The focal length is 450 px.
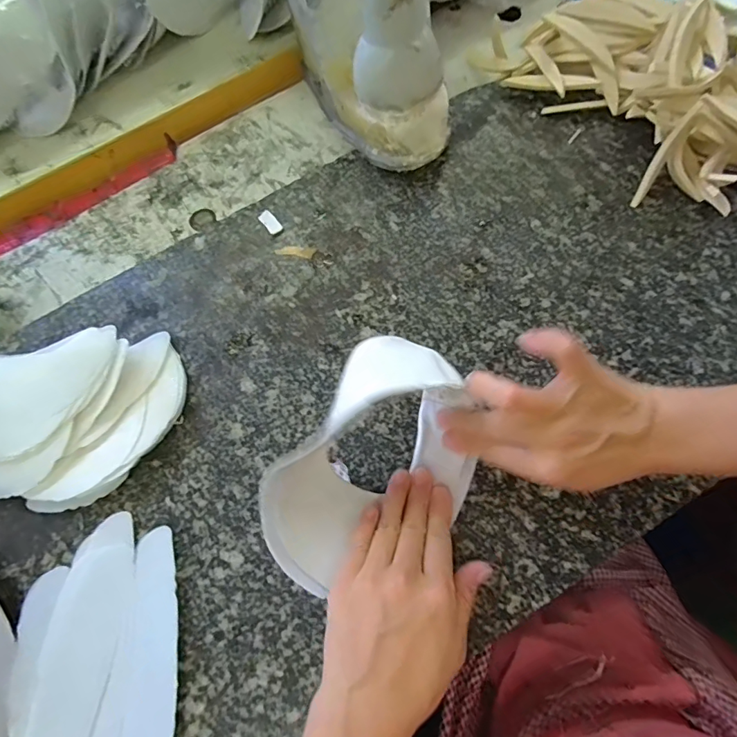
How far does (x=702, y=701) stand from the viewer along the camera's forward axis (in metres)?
0.33

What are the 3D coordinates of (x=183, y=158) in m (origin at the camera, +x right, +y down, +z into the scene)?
(-0.188, -0.214, 0.459)

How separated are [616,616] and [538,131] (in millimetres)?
432

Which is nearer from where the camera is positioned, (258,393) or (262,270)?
(258,393)

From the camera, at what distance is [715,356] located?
12.62 inches

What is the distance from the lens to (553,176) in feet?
1.26

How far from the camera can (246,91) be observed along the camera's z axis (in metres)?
0.48

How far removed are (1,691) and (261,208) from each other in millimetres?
387

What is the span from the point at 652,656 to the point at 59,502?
46.5cm

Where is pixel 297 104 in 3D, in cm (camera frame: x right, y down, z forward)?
(-7.4, -27.6, 47.0)

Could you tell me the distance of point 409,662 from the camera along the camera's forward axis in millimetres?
222

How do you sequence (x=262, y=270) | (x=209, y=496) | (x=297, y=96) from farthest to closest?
(x=297, y=96)
(x=262, y=270)
(x=209, y=496)

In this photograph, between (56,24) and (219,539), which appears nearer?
(219,539)

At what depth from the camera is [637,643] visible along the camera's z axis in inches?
14.30

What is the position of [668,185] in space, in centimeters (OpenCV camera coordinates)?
(25.0, -15.3, 37.2)

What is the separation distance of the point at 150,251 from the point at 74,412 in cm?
17.7

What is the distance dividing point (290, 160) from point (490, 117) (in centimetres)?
19.3

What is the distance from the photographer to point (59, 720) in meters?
0.27

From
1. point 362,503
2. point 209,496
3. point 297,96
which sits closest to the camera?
point 362,503

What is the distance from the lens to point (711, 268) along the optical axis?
34.4 cm

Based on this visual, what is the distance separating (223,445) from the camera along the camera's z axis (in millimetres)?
328

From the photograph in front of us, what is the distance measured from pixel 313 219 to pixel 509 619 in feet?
1.10

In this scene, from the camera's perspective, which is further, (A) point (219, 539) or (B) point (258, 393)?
(B) point (258, 393)
